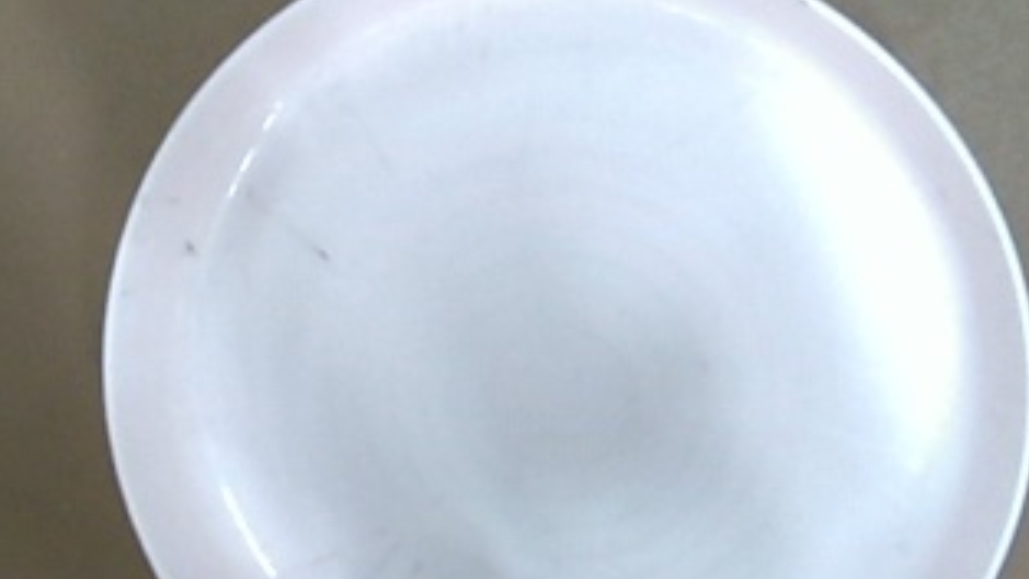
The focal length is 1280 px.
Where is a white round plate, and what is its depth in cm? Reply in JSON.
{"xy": [570, 294], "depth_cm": 25.7}
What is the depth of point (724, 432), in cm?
26.0
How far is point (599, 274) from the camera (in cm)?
25.6
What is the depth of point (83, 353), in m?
0.28
